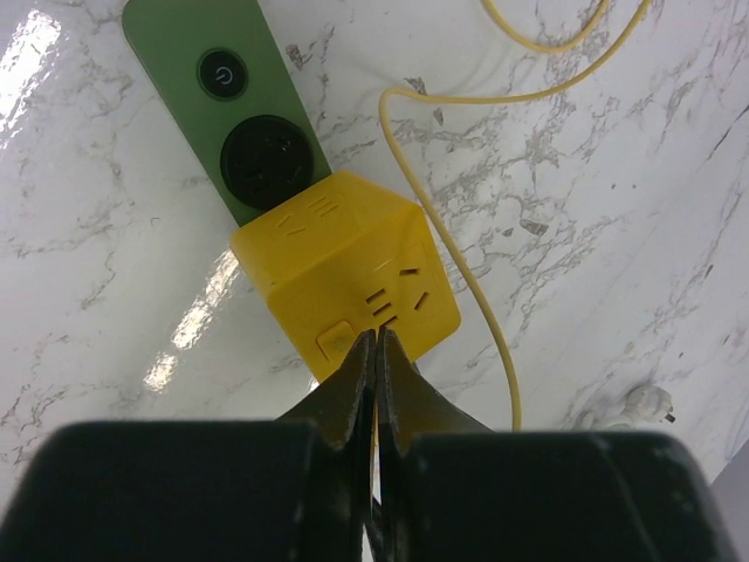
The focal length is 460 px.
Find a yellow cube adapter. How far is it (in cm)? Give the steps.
Position in the image: (342, 260)
Edge pixels: (278, 322), (430, 234)
Size in the image = sqrt((430 - 278)**2 + (322 - 234)**2) = 176 px
True size ~ 5.7 cm
Distance from the camera = focal length * true size / size in the image = 460 * 5.7 / 176 = 14.9 cm
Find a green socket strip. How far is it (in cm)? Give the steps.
Position in the image: (208, 55)
Edge pixels: (176, 118), (281, 57)
Size in the image = sqrt((281 - 176)**2 + (118 - 57)**2) = 121 px
True size ~ 4.4 cm
Distance from the camera = focal length * true size / size in the image = 460 * 4.4 / 121 = 16.7 cm
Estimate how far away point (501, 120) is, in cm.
25.6
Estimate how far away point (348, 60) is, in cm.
20.7
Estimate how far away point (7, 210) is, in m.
0.174
